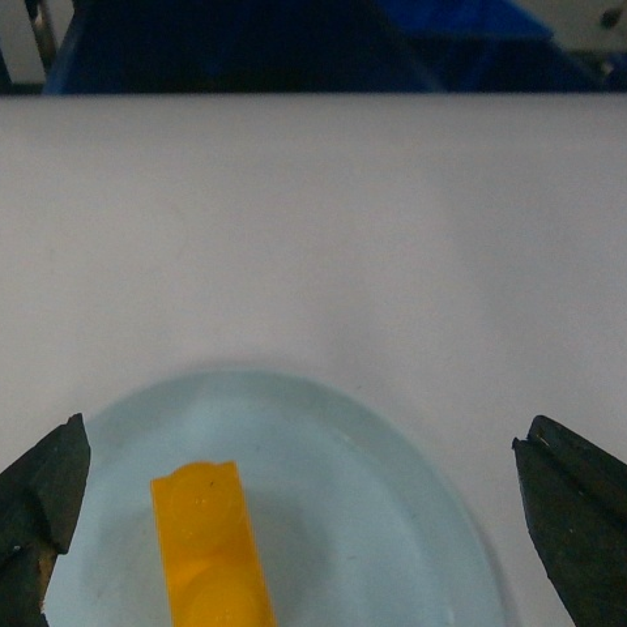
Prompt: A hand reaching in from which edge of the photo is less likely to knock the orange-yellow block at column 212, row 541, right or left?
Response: Right

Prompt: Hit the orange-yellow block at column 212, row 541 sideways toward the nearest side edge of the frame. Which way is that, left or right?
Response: Left

